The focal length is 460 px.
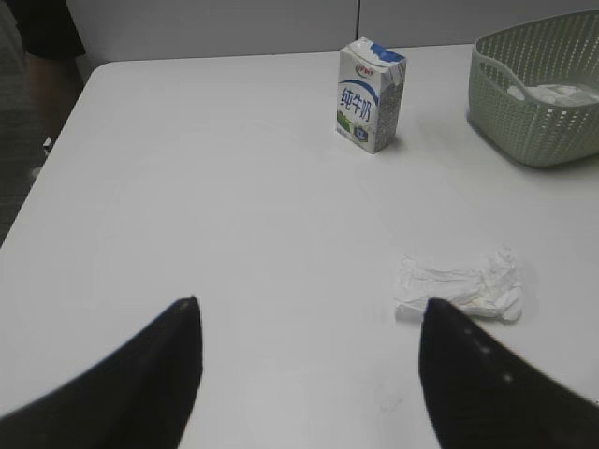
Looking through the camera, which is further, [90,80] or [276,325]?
[90,80]

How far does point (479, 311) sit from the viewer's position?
0.381 m

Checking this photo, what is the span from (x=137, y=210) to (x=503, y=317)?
1.192ft

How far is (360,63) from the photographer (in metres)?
0.469

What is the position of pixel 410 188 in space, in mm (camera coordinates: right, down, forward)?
(115, -24, 488)

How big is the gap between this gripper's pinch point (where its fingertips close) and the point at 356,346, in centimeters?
26.6

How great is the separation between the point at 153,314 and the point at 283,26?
446 millimetres

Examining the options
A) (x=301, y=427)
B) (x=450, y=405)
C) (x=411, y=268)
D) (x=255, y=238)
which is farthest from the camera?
(x=255, y=238)

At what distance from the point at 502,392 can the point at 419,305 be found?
30.8 centimetres

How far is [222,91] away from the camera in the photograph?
0.624 meters

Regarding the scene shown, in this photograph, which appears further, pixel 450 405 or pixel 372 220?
pixel 372 220

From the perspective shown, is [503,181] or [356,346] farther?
[503,181]

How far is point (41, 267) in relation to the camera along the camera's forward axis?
43.5 centimetres

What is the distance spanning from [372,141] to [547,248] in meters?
0.205

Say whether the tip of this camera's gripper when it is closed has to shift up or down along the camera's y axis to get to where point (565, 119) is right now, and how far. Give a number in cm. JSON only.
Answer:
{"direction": "up", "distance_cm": 11.7}

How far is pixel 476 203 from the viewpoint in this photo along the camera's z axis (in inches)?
18.51

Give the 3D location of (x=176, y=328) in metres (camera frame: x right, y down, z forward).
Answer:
(-0.027, 0.025, 0.099)

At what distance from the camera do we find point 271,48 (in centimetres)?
67.8

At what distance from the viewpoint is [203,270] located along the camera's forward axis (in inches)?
16.78

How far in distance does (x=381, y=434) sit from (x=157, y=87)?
51.9cm

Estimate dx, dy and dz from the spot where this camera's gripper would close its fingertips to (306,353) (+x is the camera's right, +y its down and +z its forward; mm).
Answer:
(1, 82, 248)

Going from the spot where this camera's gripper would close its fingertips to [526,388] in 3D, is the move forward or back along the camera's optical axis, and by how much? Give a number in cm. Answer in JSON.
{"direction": "back", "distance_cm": 4.3}

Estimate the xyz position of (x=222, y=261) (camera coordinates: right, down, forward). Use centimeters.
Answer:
(-7.6, 4.8, 43.3)

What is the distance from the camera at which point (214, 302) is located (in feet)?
1.324

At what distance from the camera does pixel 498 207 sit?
0.466m

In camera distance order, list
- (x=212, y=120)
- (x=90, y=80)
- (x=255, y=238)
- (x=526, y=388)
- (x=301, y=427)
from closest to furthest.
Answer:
(x=526, y=388) → (x=301, y=427) → (x=255, y=238) → (x=212, y=120) → (x=90, y=80)

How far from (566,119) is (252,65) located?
415mm
